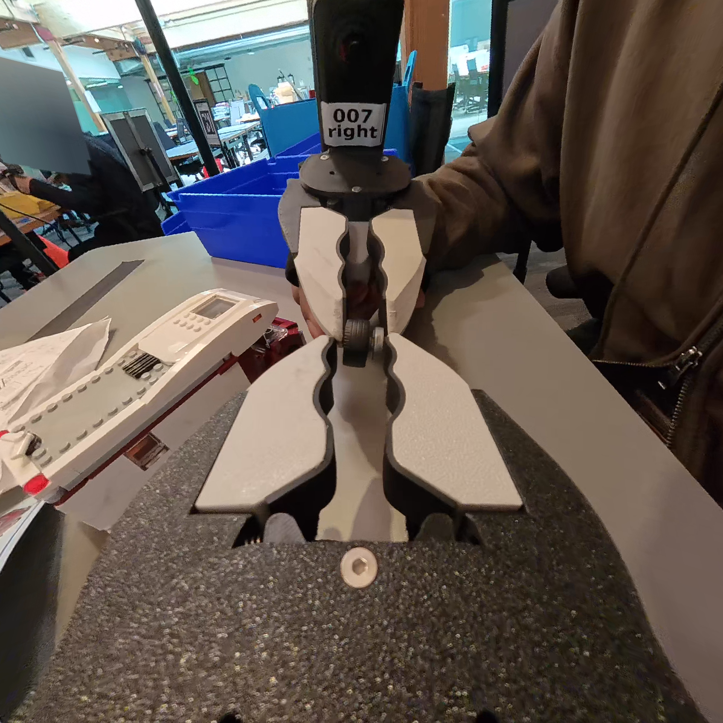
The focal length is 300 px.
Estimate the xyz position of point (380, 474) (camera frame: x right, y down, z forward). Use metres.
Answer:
(0.012, 0.072, 0.194)

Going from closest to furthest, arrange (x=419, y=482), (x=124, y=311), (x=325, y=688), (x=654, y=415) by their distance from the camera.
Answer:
(x=325, y=688), (x=419, y=482), (x=654, y=415), (x=124, y=311)

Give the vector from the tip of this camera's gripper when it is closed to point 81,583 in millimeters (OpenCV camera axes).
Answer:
(-159, 136, 28)

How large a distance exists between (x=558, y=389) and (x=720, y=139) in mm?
154

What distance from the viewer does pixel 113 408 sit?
0.534ft

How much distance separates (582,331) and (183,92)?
1.639 metres

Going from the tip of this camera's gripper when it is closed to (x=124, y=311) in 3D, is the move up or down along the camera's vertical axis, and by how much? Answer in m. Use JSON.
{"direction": "up", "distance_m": 0.058}

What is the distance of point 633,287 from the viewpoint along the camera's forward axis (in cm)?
21.1

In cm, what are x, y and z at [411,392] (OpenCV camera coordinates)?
(1.5, 0.9, 9.3)

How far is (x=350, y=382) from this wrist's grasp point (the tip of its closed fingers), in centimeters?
11.7

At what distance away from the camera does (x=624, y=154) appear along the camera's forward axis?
204mm

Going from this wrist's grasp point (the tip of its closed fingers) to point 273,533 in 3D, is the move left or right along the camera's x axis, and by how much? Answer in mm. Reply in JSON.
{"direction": "left", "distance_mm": 16}

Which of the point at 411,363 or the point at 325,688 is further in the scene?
the point at 411,363

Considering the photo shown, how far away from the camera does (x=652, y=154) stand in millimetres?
189

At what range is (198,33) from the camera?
4.657m

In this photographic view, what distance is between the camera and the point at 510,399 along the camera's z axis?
0.221 metres

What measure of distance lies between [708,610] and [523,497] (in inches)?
5.91

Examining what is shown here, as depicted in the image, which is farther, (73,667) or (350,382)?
(350,382)

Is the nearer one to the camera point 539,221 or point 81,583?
point 81,583

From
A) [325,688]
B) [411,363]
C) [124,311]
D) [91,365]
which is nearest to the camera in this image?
[325,688]

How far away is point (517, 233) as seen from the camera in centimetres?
34.5

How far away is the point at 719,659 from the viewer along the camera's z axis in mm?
118

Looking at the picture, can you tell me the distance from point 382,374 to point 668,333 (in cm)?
19.5

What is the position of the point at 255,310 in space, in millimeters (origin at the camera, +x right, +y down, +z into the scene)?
(-74, -36, 211)

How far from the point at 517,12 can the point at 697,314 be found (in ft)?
2.262

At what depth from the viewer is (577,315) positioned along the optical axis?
1.352 metres

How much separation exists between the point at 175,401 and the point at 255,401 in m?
0.121
